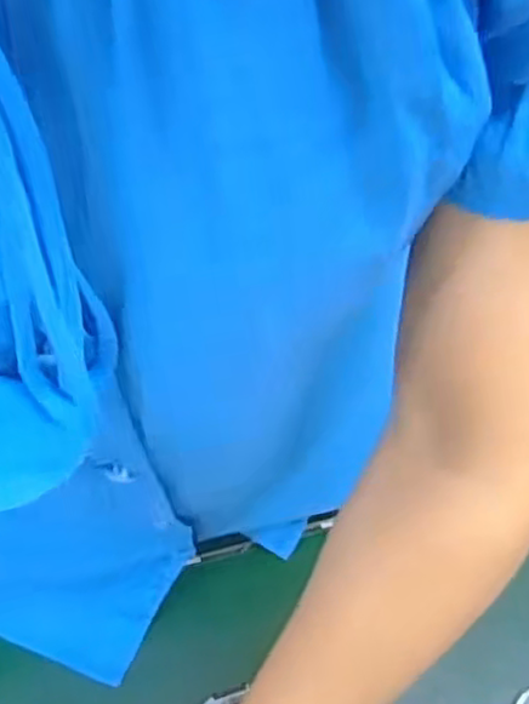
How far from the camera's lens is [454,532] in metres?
0.270

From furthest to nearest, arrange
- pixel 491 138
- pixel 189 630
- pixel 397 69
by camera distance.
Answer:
pixel 189 630, pixel 491 138, pixel 397 69

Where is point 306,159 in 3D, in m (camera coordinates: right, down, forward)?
(0.008, -0.038, 0.177)

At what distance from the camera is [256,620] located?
0.480 m

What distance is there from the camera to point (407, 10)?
16.0 cm

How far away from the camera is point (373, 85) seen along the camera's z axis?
0.555ft

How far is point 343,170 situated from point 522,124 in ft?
0.152

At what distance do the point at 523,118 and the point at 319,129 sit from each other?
5.4cm

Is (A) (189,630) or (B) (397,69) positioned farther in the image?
(A) (189,630)

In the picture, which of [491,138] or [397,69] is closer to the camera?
[397,69]

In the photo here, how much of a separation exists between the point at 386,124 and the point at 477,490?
13.2 centimetres

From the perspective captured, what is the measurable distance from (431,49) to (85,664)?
1.302 ft

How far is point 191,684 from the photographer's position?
18.22 inches

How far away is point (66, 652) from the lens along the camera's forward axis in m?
0.453

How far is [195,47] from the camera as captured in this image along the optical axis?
15.9 cm

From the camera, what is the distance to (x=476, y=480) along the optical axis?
0.261 metres

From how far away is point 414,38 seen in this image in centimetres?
16.4

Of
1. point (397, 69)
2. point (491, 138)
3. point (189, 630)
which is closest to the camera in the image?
point (397, 69)

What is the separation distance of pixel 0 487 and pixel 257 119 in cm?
11.5

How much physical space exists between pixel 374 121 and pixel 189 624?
38.1 centimetres

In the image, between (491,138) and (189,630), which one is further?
(189,630)

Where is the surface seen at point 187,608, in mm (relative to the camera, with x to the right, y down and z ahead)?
(-48, 160, 489)

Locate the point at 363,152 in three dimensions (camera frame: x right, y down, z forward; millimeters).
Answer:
(20, -40, 180)
